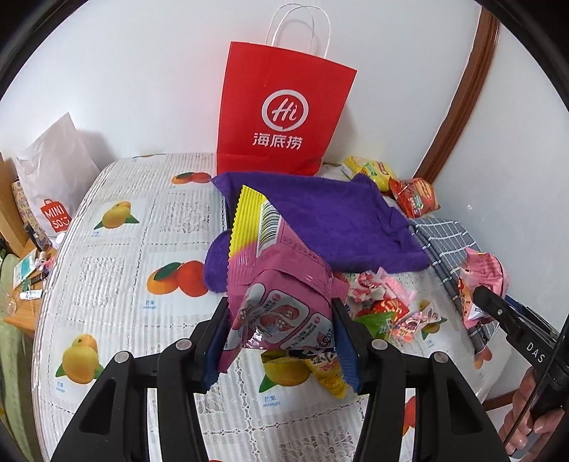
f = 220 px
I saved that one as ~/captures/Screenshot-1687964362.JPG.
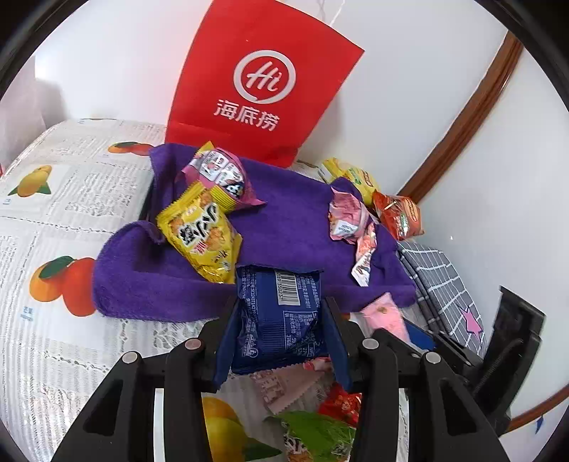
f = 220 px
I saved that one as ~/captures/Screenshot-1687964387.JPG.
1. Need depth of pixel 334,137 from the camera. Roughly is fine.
approx. 46 cm
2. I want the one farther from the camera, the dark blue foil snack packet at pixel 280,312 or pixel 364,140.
pixel 364,140
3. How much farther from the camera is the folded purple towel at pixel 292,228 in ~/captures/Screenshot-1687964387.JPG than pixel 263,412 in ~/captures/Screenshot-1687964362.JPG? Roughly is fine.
11 cm
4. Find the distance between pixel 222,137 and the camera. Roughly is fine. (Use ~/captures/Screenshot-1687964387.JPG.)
approx. 29 cm
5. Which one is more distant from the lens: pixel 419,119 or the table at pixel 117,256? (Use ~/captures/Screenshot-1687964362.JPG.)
pixel 419,119
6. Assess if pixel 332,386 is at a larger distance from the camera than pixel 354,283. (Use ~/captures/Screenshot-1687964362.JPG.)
no
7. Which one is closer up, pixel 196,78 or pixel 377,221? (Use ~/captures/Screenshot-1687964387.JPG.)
pixel 196,78
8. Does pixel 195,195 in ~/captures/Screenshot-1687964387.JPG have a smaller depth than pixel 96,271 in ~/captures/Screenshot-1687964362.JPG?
yes
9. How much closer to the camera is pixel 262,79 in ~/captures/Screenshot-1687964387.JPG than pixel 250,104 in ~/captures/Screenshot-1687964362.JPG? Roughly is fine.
8 cm
